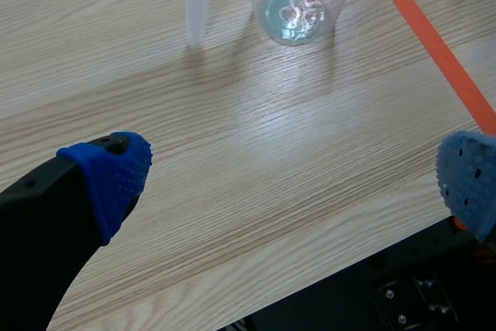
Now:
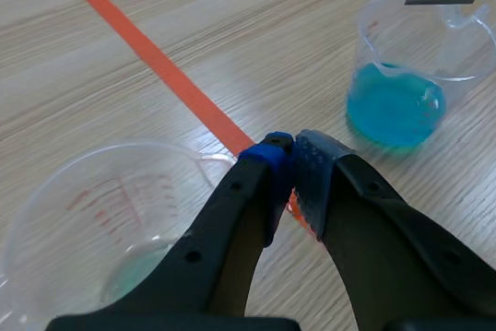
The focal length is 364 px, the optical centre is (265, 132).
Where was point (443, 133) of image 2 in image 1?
out of view
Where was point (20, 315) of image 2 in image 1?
out of view
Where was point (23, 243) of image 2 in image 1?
out of view
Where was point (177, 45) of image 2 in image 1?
out of view
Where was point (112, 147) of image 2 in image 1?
out of view
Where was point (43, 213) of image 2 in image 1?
out of view
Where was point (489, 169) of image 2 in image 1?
out of view
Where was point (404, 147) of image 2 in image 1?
out of view
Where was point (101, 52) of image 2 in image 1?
out of view
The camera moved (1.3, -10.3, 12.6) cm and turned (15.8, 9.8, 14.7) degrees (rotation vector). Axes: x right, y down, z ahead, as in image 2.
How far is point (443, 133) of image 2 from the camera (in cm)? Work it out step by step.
Match in image 1: out of view, so can't triangulate
Depth ~ 30.0 cm
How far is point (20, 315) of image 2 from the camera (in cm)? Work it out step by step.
Match in image 1: out of view, so can't triangulate
Depth ~ 13.4 cm
